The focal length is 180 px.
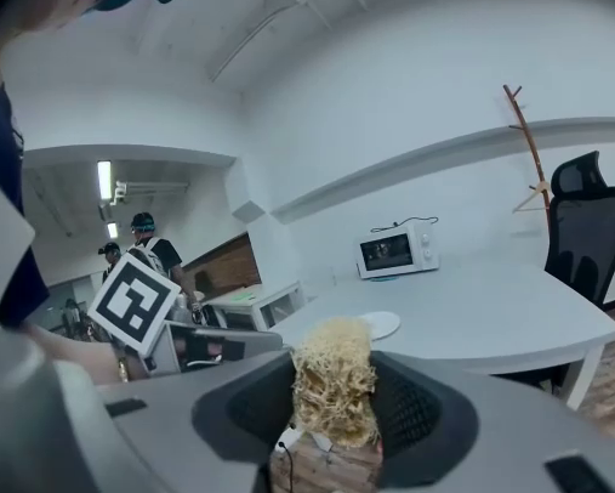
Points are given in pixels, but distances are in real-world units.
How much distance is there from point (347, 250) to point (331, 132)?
990mm

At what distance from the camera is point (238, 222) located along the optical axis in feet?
7.70

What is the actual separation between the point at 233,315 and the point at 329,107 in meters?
2.01

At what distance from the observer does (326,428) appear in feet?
0.26

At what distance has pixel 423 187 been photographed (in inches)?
44.22

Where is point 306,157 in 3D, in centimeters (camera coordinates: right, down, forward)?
(-2.3, -77.3, 152.2)

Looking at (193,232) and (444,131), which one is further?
(193,232)

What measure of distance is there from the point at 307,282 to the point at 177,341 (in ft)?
4.60

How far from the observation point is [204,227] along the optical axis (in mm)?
2937

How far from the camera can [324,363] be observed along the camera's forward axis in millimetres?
91

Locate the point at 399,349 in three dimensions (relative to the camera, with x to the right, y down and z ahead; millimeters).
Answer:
(198, 225, 332)

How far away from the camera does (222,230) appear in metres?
2.60

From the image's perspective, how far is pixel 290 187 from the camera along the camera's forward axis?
1668mm

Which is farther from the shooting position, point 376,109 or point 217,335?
point 376,109

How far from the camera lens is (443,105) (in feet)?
2.73

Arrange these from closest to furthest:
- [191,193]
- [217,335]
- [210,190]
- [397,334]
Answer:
[217,335]
[397,334]
[210,190]
[191,193]

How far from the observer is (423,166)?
3.609 ft

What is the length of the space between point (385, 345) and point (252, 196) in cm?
175.4

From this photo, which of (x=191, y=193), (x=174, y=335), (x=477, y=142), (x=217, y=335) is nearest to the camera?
(x=174, y=335)

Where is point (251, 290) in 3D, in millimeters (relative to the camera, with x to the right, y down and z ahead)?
(-569, 439, 1799)

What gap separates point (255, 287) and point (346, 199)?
4.330ft

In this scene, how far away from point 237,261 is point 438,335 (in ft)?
9.13

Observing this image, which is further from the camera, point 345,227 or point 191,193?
point 191,193
